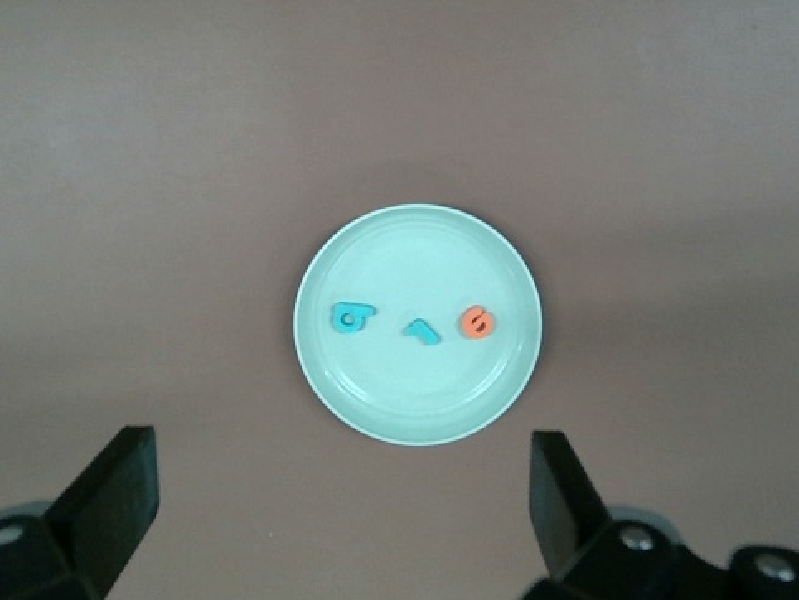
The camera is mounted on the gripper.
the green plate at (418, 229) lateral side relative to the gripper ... right
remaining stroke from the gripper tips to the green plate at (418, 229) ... 36.7 cm
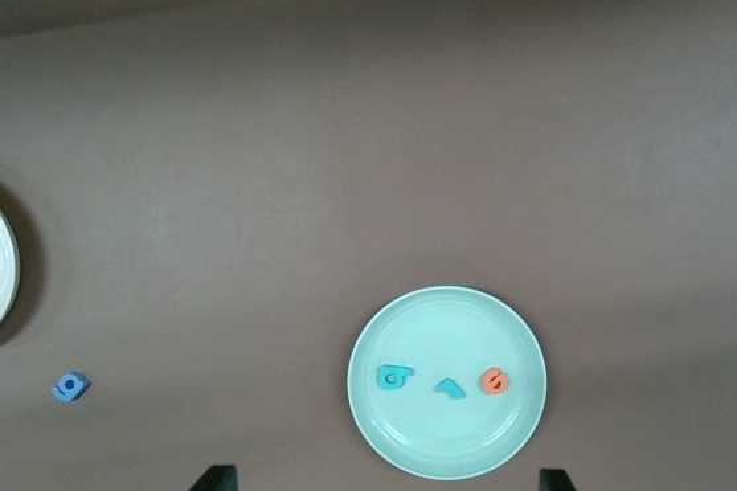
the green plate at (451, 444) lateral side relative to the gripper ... right
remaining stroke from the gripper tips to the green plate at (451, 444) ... 36.0 cm
